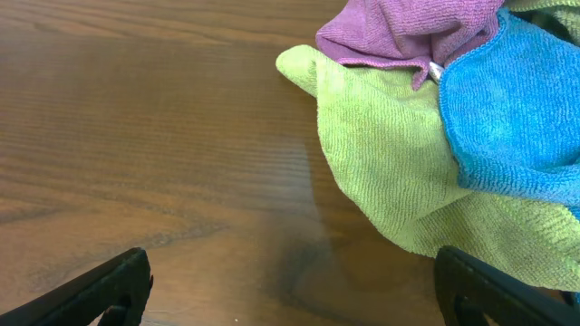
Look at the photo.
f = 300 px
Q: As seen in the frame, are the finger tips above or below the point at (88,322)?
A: Above.
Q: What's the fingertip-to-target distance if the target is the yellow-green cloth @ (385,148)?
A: 98 mm.
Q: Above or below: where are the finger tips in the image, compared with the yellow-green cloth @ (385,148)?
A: Below.
